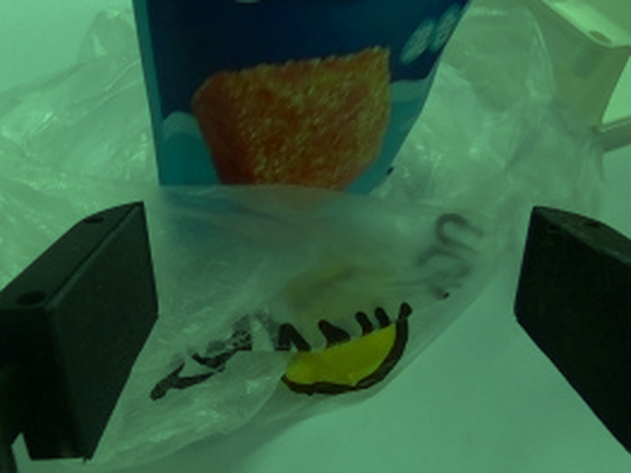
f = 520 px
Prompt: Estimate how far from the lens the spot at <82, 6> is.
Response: About 34.6 cm

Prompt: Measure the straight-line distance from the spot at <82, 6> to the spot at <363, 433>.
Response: About 32.3 cm

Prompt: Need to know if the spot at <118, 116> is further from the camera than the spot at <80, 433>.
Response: Yes

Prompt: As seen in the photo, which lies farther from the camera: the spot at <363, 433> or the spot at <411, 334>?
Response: The spot at <411, 334>

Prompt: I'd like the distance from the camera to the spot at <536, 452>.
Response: About 22.4 cm

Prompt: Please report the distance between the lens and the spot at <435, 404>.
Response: About 22.6 cm

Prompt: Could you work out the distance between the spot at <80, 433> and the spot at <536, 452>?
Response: About 20.8 cm

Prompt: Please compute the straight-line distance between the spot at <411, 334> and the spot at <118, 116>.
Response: About 18.5 cm

